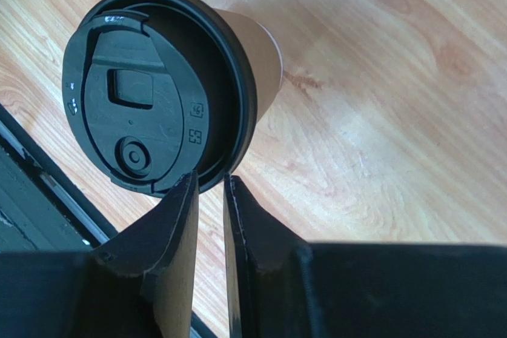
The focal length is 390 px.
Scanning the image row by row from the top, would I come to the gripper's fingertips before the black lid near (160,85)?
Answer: no
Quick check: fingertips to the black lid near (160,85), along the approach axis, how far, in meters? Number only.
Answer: 0.023
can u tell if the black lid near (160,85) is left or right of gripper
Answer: left
